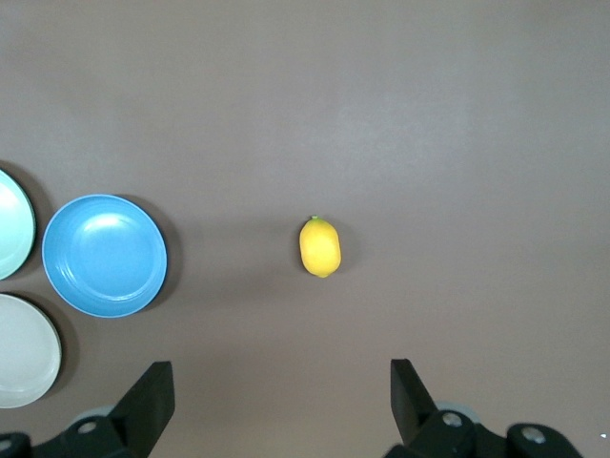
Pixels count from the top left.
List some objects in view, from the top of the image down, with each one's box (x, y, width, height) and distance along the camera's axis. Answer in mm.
1. mint green plate: [0, 170, 35, 110], 571 mm
2. blue plate: [42, 195, 125, 123], 586 mm
3. yellow lemon: [299, 216, 42, 62], 526 mm
4. white plate: [0, 294, 61, 114], 606 mm

